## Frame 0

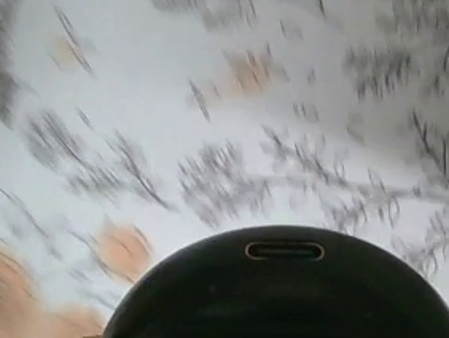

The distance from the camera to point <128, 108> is 19.3 cm.
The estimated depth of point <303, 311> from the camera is 7.4 cm.
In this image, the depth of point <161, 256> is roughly 19.5 cm.
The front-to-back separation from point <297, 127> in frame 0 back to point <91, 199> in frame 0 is 2.9 cm.
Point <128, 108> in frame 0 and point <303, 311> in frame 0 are 13.0 cm apart.
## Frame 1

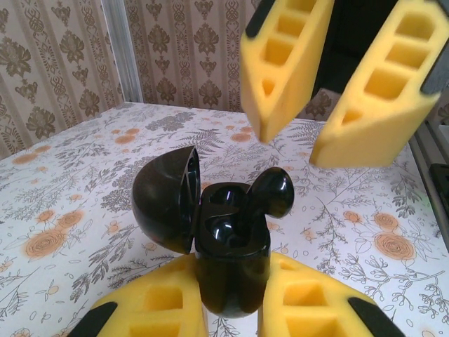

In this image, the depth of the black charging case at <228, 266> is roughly 6.4 cm.
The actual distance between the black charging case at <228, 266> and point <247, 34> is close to 8.5 cm.
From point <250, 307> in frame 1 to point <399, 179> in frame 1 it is 41.5 cm.
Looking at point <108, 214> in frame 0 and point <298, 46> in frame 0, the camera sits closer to point <298, 46> in frame 0.
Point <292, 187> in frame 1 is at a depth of 8.0 cm.
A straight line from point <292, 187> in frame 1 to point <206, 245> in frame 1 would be 3.0 cm long.
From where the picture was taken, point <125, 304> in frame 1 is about 6.1 cm away.
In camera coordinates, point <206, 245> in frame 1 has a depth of 6.7 cm.
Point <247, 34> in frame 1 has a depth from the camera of 10.4 cm.
